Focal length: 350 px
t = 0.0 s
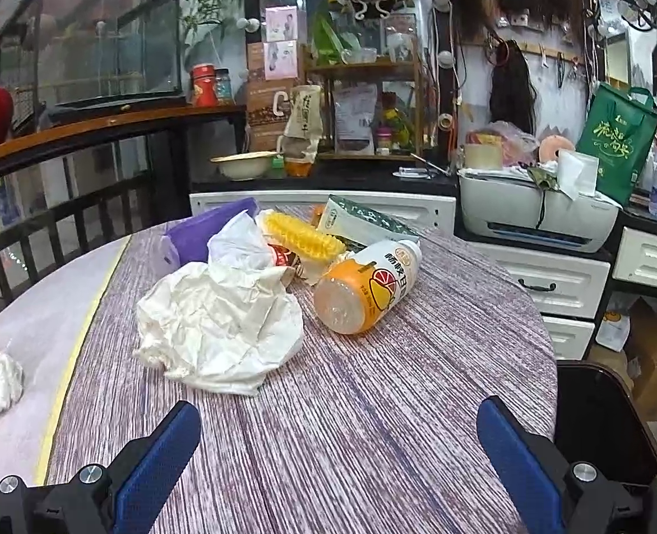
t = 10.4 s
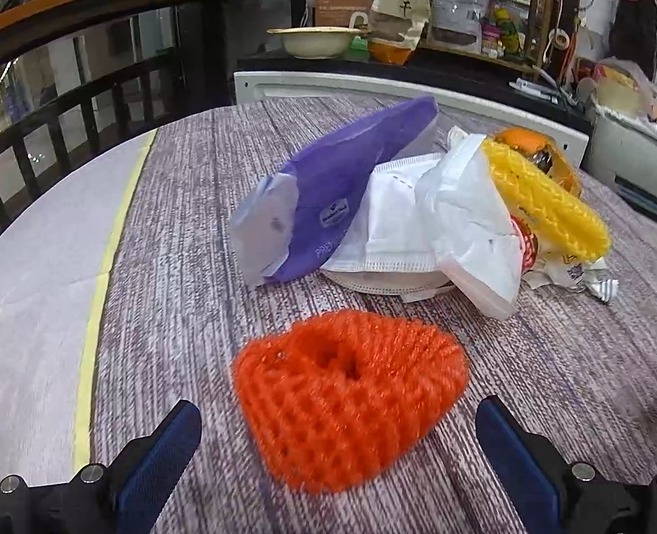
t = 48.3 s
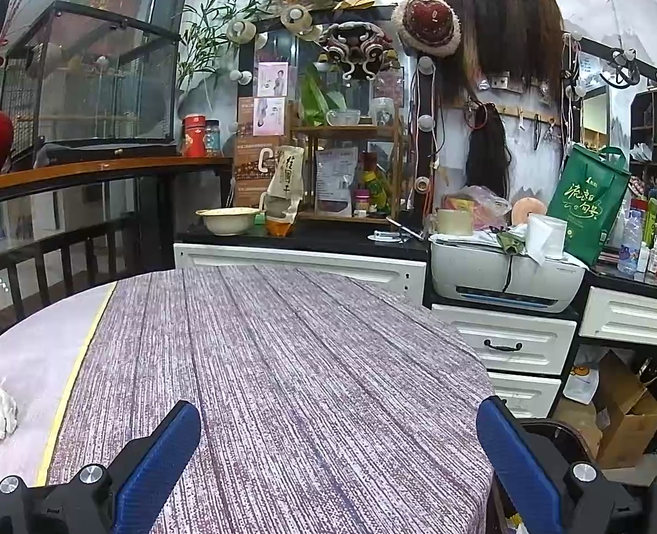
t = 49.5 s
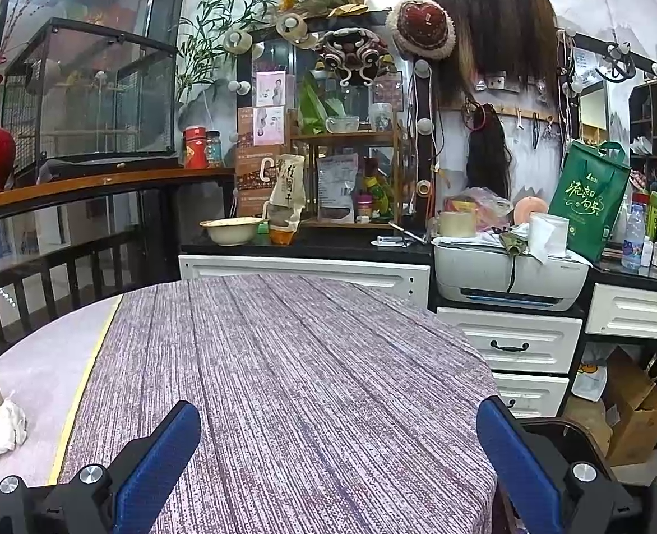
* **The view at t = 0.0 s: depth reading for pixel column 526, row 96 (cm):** 88.3
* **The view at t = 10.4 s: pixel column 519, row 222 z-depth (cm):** 17.0
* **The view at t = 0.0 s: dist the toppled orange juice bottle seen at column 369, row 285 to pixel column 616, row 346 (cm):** 113.6
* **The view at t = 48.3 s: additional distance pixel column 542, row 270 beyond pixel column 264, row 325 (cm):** 22.6
